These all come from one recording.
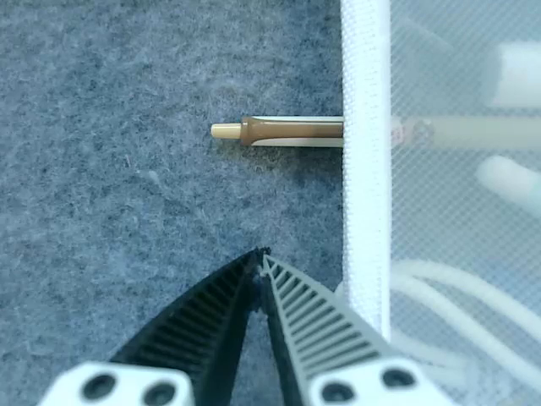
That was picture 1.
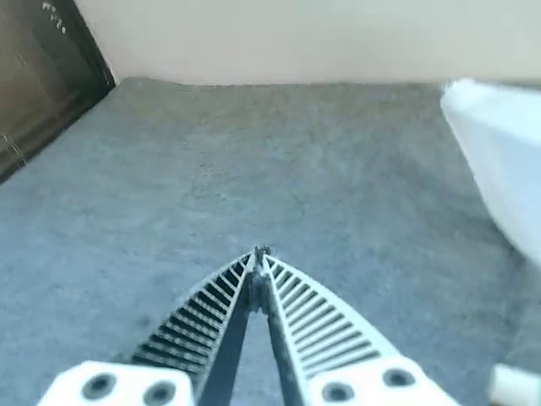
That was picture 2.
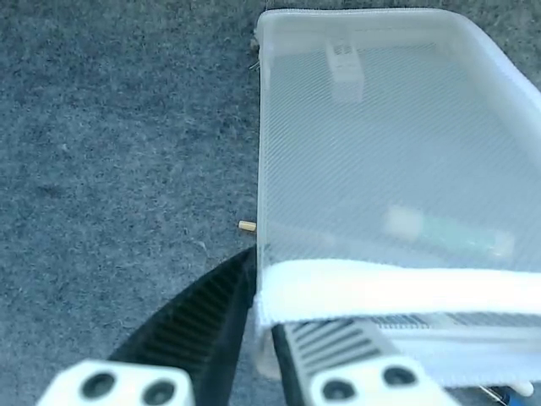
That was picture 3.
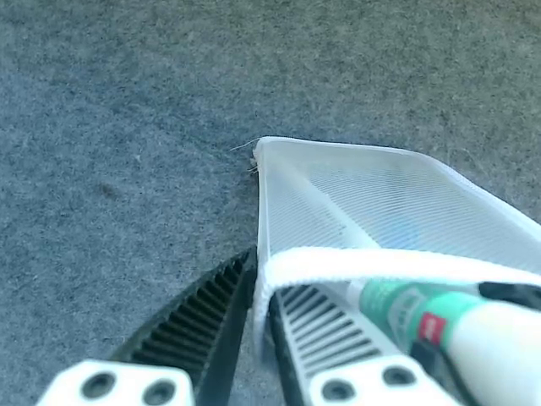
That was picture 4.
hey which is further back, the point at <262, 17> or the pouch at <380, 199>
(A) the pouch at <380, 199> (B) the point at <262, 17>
B

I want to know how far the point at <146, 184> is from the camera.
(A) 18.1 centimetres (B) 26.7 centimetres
B

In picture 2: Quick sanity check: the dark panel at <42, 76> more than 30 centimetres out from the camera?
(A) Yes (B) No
A

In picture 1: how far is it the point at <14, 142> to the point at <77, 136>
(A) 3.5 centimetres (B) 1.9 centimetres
A

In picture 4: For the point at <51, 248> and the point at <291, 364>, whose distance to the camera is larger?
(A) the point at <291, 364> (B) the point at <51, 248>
B

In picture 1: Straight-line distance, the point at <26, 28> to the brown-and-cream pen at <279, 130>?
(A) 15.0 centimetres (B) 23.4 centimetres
A

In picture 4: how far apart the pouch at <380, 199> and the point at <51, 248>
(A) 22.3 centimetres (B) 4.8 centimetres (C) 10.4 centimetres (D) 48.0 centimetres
A

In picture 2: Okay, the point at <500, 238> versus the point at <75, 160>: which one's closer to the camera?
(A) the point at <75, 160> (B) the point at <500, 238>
B

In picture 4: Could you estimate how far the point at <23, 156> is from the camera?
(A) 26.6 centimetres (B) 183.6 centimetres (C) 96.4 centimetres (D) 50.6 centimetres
A

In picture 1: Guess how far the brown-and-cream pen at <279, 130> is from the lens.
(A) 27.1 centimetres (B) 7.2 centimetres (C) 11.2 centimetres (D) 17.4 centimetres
D

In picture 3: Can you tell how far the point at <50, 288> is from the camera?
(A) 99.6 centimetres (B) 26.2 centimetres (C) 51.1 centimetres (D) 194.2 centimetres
B

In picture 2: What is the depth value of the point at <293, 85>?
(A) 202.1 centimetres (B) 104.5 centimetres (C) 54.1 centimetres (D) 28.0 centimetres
C

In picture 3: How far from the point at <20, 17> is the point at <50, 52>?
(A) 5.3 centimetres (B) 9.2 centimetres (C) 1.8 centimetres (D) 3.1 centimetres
D

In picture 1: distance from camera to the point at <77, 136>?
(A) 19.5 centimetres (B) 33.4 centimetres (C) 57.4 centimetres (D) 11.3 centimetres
A

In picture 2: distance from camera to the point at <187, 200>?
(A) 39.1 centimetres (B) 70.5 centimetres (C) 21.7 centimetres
A

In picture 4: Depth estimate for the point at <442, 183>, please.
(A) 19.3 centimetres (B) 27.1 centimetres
B

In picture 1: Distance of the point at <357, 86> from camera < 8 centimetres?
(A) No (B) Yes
A

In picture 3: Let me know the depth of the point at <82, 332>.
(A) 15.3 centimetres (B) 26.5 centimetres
B

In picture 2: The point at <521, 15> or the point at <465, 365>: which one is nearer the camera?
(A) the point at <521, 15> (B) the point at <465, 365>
B

